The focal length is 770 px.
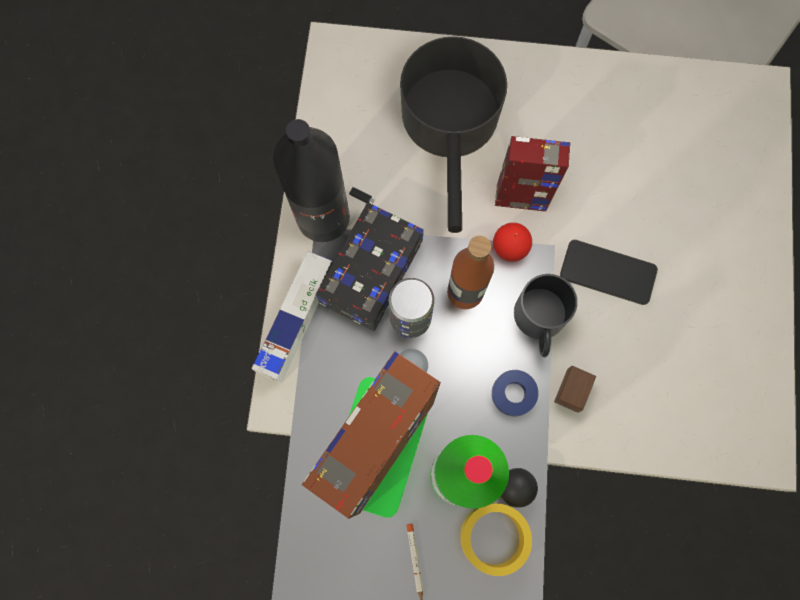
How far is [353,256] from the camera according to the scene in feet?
3.879

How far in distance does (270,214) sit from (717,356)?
140.6cm

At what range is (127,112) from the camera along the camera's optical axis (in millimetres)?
2333

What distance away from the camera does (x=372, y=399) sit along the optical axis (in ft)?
2.444

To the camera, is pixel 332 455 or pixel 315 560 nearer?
pixel 332 455

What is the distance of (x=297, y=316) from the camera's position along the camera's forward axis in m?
1.174

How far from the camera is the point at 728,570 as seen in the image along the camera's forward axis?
2005 millimetres

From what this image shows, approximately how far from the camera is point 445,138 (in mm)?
1218

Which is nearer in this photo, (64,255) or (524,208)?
(524,208)

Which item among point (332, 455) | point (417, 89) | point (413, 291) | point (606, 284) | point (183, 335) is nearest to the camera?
point (332, 455)

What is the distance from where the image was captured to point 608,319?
1220 millimetres

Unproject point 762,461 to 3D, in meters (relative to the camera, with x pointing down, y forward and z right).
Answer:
(0.245, 1.165, 0.549)

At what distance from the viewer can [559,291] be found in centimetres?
120.1

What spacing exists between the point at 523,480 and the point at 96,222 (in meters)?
1.634

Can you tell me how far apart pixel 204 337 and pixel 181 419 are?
23.4 cm

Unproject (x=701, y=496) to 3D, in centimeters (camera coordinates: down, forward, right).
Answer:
(52.4, 205.1, 80.4)

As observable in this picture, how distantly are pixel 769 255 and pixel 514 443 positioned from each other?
0.518 m
